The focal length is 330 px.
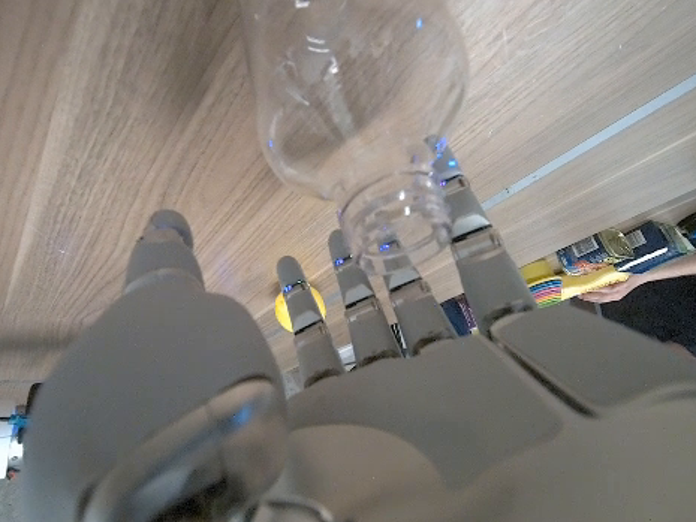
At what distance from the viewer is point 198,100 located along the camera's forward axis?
7.17 inches

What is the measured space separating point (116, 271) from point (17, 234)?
0.271 ft

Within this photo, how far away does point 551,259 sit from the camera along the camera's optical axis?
73.1cm

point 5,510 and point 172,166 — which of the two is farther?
point 5,510

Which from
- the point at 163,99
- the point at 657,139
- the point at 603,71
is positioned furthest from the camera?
the point at 657,139

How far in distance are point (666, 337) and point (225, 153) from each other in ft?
4.93

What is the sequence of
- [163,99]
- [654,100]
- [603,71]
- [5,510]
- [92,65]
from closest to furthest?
1. [92,65]
2. [163,99]
3. [603,71]
4. [654,100]
5. [5,510]

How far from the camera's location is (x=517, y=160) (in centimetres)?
31.9

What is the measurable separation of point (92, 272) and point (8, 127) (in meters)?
0.16

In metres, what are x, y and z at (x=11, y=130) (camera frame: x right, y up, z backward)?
(-0.183, 0.065, -0.163)

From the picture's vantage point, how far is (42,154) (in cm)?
17.9

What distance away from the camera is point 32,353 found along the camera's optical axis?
0.41 meters

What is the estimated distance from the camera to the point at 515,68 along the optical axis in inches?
9.02

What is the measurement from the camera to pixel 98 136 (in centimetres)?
18.1

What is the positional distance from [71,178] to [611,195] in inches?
21.21

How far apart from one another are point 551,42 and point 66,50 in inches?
10.39

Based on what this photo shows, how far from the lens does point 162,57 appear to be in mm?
158

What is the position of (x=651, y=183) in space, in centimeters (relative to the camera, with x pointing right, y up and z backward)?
(34.7, 8.1, -43.3)

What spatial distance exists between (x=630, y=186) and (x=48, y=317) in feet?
2.22

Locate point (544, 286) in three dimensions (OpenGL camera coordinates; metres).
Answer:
(0.394, -0.050, -0.730)

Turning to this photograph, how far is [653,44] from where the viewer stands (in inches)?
9.72

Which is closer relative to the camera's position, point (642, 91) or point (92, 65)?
point (92, 65)

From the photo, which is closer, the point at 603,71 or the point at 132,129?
the point at 132,129
